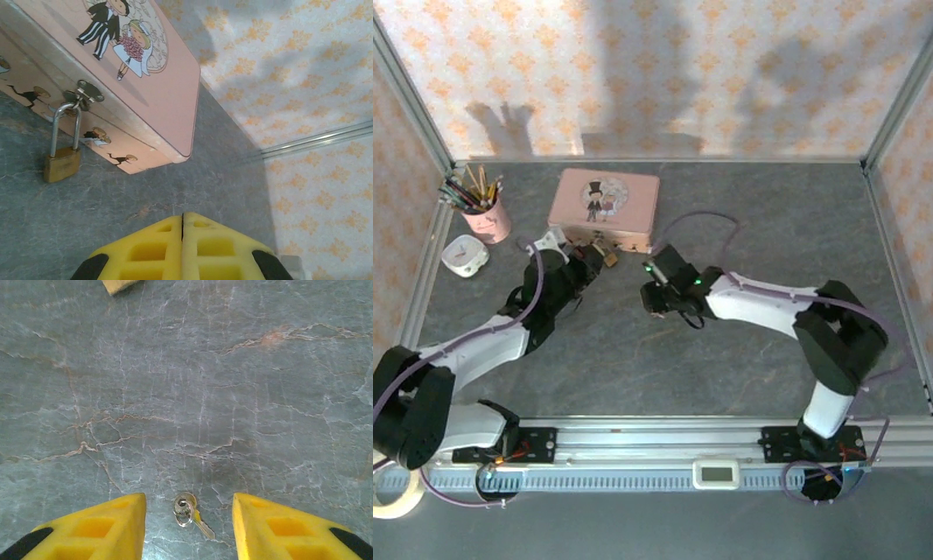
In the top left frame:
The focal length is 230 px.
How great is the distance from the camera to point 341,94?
625mm

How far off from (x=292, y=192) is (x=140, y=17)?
0.75m

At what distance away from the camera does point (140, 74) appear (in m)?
0.22

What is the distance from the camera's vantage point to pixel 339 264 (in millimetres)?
627

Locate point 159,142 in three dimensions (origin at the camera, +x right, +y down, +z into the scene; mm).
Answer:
(-24, 1, 218)

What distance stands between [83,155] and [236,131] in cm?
51.1

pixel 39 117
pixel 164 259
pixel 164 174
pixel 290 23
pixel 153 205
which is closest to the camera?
pixel 164 259

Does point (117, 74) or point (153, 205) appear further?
point (153, 205)

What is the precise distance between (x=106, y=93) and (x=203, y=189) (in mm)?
294

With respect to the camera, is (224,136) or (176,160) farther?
(224,136)

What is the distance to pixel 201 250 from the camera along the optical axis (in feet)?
0.23

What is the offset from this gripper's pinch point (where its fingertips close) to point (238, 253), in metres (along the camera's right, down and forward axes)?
(0.014, -0.003, -0.030)

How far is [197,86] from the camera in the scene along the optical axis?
313 mm

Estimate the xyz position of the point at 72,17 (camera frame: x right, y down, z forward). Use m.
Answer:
(-0.082, -0.090, 0.166)

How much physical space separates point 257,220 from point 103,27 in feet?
1.92

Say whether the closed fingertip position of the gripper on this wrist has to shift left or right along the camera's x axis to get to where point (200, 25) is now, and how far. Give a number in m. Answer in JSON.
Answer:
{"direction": "right", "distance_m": 0.034}

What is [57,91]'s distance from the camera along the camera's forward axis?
18.0 cm

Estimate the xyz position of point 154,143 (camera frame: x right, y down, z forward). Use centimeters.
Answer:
(-2.8, 0.3, 22.0)

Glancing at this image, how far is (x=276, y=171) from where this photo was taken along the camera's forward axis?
2.783 ft

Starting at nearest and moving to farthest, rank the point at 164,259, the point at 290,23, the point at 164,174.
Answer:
the point at 164,259, the point at 164,174, the point at 290,23

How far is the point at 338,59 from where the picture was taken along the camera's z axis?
1.745 ft

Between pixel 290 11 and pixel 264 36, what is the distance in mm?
64

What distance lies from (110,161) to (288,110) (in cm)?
59.8

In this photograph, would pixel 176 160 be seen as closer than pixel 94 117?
No

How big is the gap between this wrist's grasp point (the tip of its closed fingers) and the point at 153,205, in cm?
21.9

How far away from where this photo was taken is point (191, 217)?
86mm

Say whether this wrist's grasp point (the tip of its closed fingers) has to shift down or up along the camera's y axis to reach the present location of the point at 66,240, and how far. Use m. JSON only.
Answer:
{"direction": "down", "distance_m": 0.053}
